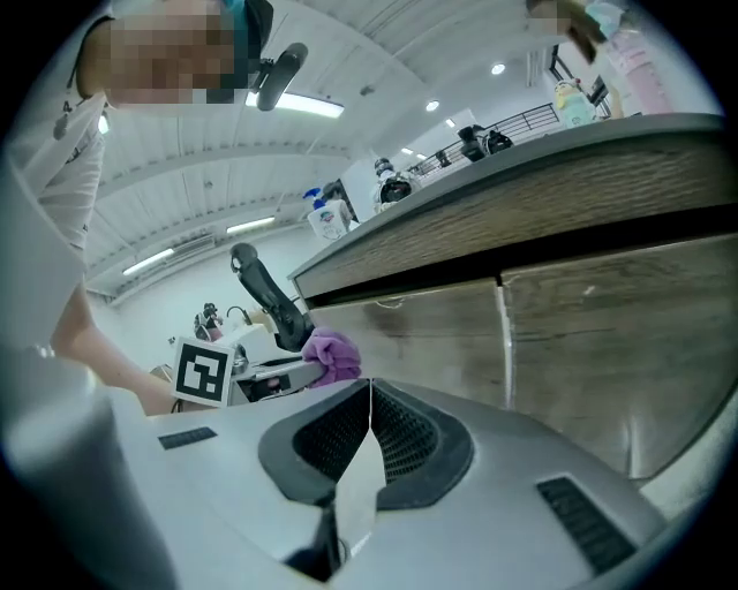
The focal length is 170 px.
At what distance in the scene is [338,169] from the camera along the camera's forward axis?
3.456 metres

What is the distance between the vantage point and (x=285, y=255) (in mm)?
4600

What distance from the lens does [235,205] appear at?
292.9 cm

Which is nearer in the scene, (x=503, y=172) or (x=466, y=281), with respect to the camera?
(x=503, y=172)

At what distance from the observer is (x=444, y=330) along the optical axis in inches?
7.46

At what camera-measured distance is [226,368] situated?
0.142 metres

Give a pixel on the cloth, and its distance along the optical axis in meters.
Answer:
(336,354), 0.230 meters

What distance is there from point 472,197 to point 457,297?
94 millimetres

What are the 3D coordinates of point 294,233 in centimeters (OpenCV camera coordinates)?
(-223.4, -179.9, 477.5)

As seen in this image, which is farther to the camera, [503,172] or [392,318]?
[392,318]

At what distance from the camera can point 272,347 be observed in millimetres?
1359

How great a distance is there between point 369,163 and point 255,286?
298.6 centimetres

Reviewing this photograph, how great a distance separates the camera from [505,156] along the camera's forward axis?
8.4 cm

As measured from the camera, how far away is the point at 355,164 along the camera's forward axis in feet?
10.051

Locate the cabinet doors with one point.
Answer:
(577, 335)

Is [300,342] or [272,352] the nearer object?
[300,342]

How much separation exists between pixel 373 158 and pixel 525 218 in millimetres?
3624

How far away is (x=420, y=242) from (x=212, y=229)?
15.825 ft

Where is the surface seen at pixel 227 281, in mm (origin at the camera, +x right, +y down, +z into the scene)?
(-3655, -315, 3746)
